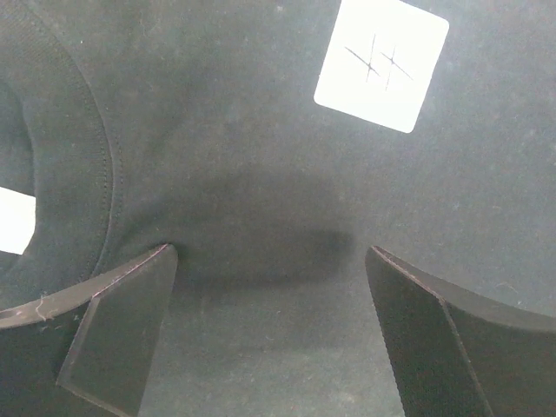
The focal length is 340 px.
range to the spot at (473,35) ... 151 millimeters
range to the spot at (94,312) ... 84 millimeters
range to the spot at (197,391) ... 172 millimeters
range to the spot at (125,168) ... 138 millimeters
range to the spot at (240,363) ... 172 millimeters
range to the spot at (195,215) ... 149 millimeters
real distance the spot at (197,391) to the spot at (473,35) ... 214 millimeters
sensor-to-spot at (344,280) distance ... 171 millimeters
